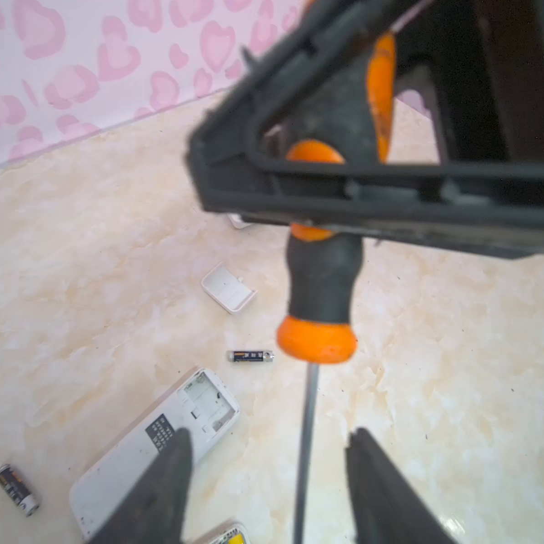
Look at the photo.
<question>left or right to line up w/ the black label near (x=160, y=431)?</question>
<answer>left</answer>
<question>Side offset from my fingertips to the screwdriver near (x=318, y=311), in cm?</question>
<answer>right: 1.2 cm</answer>
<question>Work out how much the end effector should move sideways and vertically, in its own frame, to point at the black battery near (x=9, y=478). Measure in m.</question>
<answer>left: 0.197 m / down: 0.150 m</answer>
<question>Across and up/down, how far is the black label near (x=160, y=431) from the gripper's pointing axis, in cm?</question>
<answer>left: 8.6 cm / down: 13.3 cm</answer>
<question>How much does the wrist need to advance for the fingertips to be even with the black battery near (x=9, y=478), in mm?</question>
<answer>83 mm</answer>
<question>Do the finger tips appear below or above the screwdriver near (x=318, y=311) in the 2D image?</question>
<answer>below</answer>
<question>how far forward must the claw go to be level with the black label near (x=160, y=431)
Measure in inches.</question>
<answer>4.2 in</answer>
